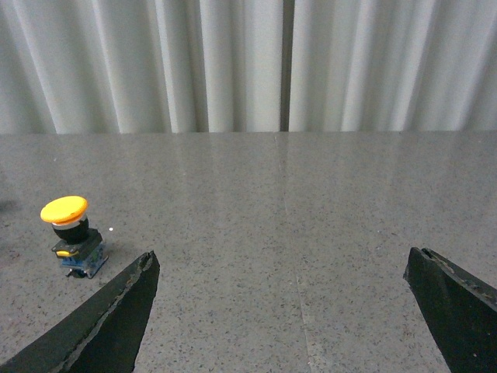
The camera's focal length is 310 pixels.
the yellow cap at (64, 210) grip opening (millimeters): 38
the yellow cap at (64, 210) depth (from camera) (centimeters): 28.2
